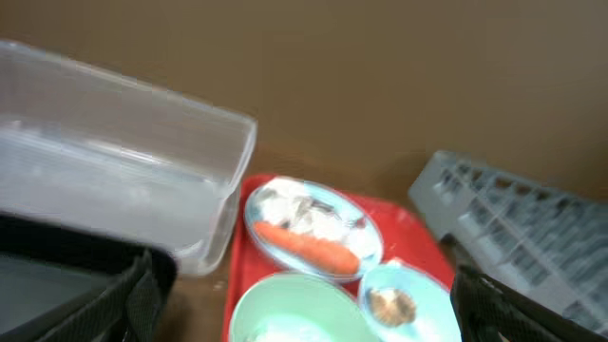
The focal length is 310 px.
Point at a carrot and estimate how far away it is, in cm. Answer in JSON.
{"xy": [304, 244], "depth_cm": 35.1}
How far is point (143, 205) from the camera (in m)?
0.35
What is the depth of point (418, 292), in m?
0.34
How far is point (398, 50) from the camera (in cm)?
54.3
